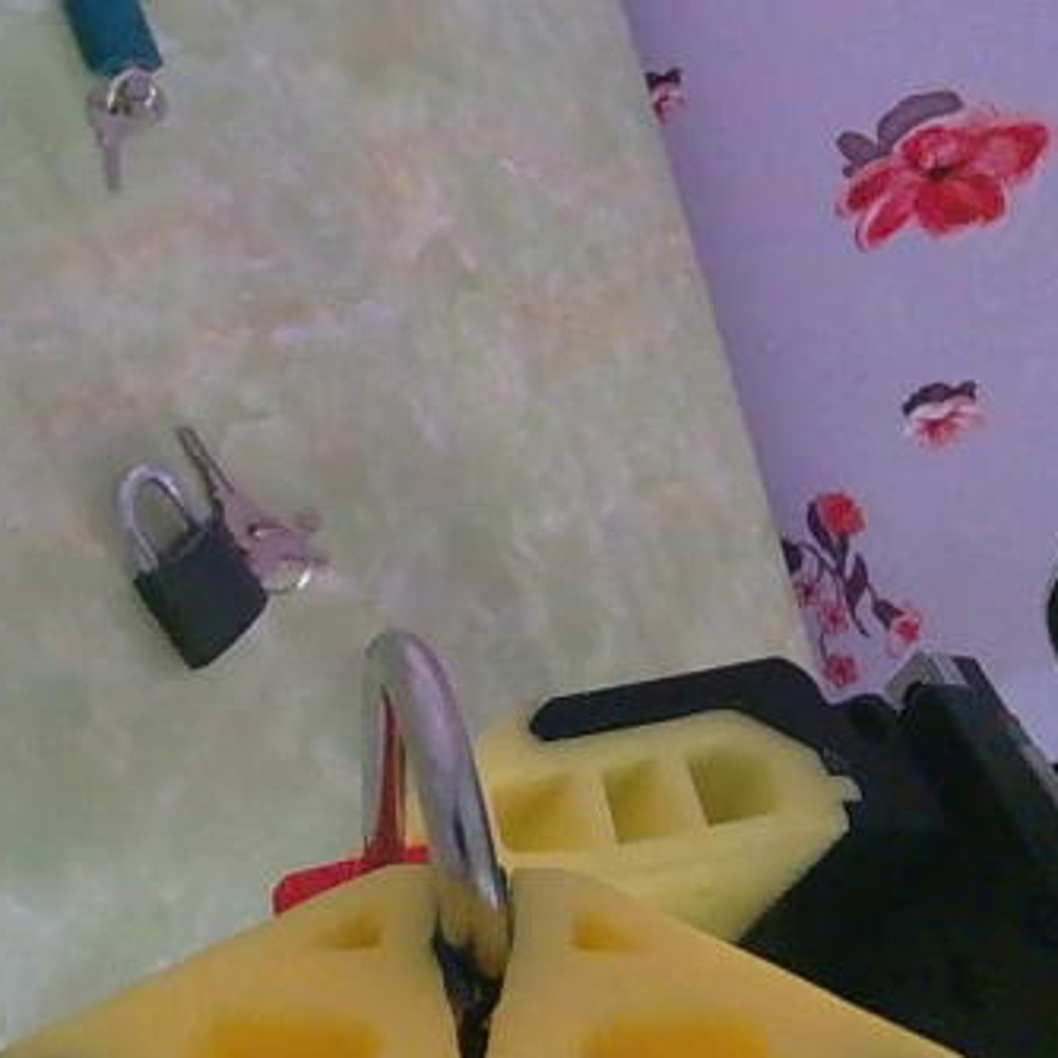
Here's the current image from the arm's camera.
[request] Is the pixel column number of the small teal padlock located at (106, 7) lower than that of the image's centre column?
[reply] Yes.
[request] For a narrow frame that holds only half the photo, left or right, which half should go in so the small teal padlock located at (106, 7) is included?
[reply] Left.
